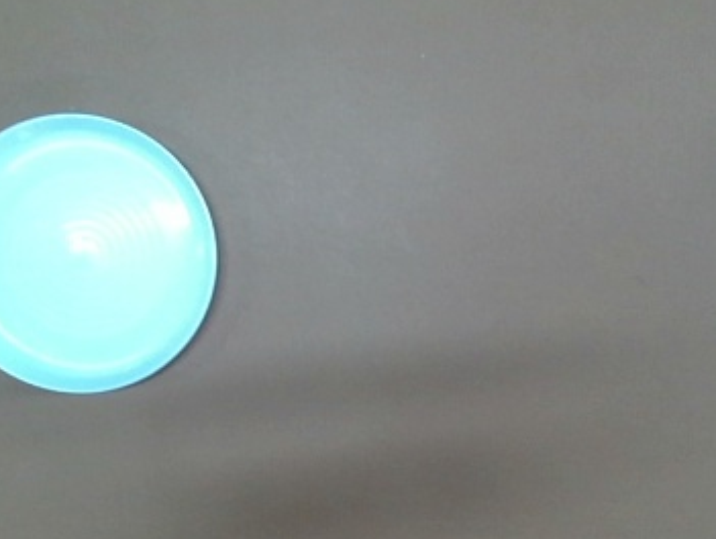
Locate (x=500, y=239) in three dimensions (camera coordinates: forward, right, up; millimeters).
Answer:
(570, 101, 20)

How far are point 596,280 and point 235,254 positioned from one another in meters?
0.26

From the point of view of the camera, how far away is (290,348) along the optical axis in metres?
0.56

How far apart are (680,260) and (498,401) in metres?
0.17

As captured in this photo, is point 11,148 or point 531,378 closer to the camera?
point 11,148

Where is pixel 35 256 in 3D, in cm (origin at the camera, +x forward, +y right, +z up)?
(53.7, -21.9, 0.9)

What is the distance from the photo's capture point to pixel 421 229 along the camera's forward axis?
1.854 feet

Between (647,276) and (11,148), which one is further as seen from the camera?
(647,276)

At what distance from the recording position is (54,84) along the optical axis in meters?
0.55

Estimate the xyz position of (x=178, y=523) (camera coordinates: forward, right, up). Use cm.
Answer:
(55.2, -13.0, -18.3)

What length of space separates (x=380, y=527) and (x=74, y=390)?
238 mm

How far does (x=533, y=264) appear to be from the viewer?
57.2 cm

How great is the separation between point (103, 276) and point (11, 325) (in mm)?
71

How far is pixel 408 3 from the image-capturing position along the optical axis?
1.847 feet

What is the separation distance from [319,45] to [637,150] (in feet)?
0.78

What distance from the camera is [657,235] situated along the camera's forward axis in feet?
1.90

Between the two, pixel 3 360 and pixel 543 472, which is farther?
pixel 543 472

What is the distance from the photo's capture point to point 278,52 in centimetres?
55.6

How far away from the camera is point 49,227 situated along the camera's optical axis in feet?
1.76

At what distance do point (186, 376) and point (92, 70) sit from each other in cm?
21.7

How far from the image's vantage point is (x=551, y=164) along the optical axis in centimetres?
57.2
